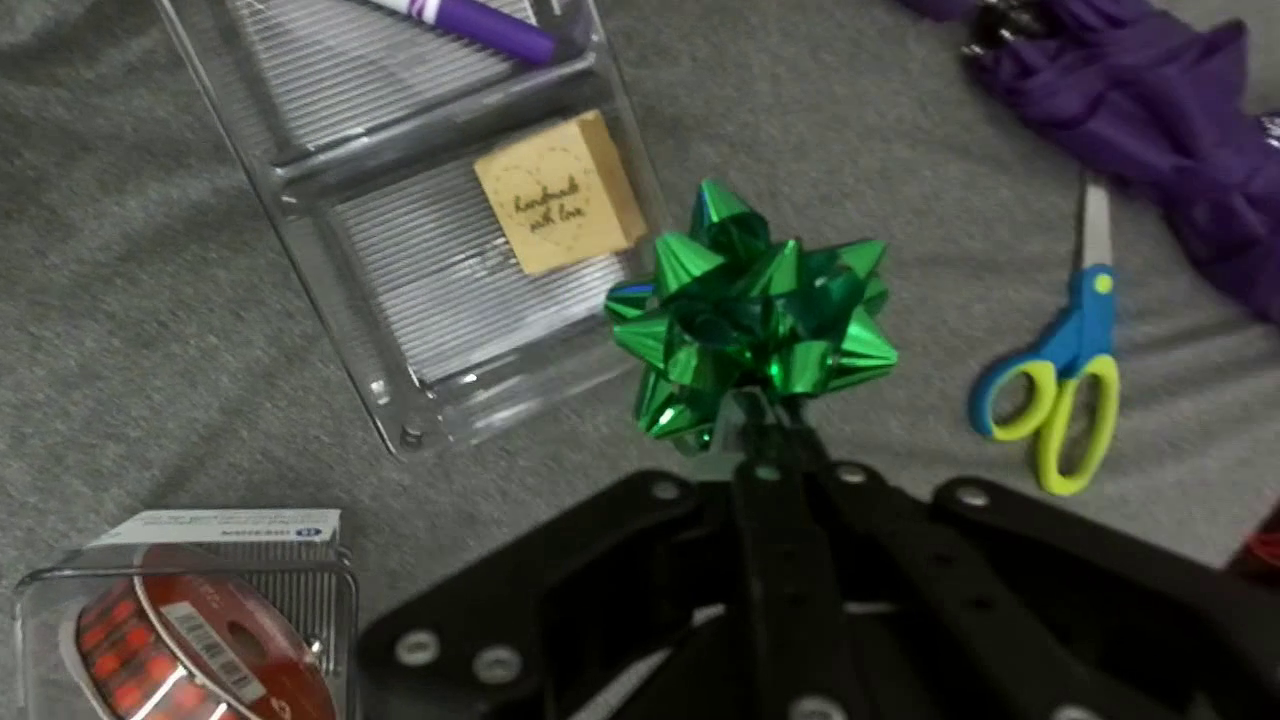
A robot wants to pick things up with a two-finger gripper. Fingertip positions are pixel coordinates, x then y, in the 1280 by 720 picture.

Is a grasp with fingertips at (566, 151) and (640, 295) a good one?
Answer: No

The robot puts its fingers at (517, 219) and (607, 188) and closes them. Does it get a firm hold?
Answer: No

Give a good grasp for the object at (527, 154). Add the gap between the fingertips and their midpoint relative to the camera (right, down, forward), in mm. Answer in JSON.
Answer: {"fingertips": [[473, 237], [642, 169]], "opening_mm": 77, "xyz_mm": [-33, -67, 306]}

